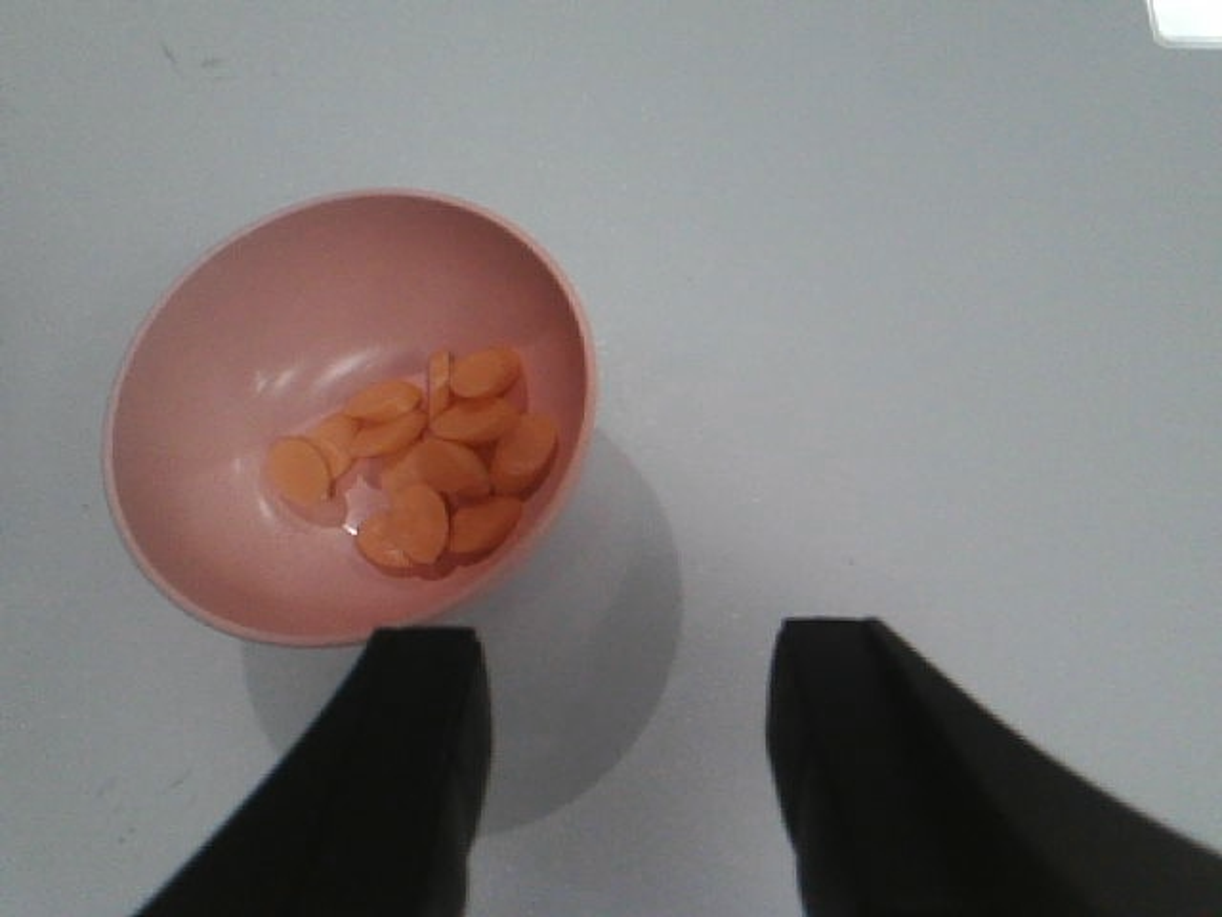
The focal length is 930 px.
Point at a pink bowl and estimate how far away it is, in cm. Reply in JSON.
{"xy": [333, 297], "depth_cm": 29.3}
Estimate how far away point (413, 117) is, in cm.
36.8
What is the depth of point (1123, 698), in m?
0.259
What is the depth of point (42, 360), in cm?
34.2
